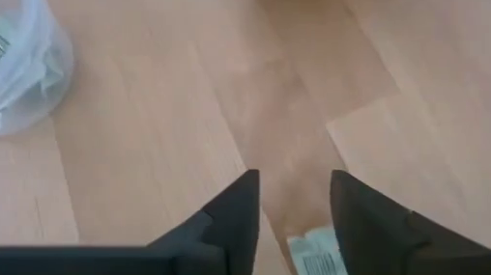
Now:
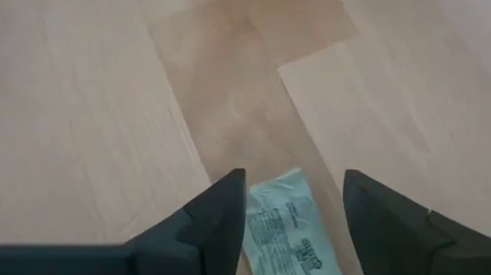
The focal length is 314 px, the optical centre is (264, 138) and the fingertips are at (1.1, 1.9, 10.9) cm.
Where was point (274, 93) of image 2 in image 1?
[323, 146]
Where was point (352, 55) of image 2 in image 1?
[392, 109]
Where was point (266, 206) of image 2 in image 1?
[320, 250]
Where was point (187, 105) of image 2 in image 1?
[247, 158]
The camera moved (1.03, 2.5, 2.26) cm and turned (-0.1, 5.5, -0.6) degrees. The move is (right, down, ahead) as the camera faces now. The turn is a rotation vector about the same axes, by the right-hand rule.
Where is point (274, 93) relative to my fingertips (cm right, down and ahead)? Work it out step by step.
Same point in image 1: (323, 146)
Lens distortion: small
With the camera's turn undone = (323, 146) rotated by (0.1, -5.5, 0.6) degrees = (292, 146)
Parallax in y = 146 - 93 = 53 px
Pixels from centre = 146 - 138 = 8 px
Depth = (focal length × move down - pixels from centre × move ahead) / parallax = (314 × 2.5 - 8 × 2.26) / 53 = (785 - 18.08) / 53 = 766.92 / 53 = 14.5 cm
Right of the camera = (x - centre x) × depth / focal length = (274 - 264) × 14.5 / 314 = 0.5 cm
Down from the camera = (y - centre y) × depth / focal length = (93 - 138) × 14.5 / 314 = -2.1 cm
Offset = (right, down, depth) - fingertips = (0.5, -2.1, 14.5) - (1.1, 1.9, 10.9) = (-0.6, -4.0, 3.6) cm
Is that point where the fingertips would close? no
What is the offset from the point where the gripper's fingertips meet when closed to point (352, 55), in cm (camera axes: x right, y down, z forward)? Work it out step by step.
Same point in image 1: (392, 109)
Lens distortion: small
With the camera's turn undone = (392, 109) rotated by (0.1, -5.5, 0.6) degrees = (358, 111)
Parallax in y = 111 - 55 = 56 px
Pixels from centre = 111 - 138 = -27 px
Depth = (focal length × move down - pixels from centre × move ahead) / parallax = (314 × 2.5 - (-27) × 2.26) / 56 = (785 - (-61.02)) / 56 = 846.02 / 56 = 15.1 cm
Right of the camera = (x - centre x) × depth / focal length = (352 - 264) × 15.1 / 314 = 4.2 cm
Down from the camera = (y - centre y) × depth / focal length = (55 - 138) × 15.1 / 314 = -4.0 cm
Offset = (right, down, depth) - fingertips = (4.2, -4.0, 15.1) - (1.1, 1.9, 10.9) = (3.1, -5.9, 4.2) cm
Is that point where the fingertips would close? no
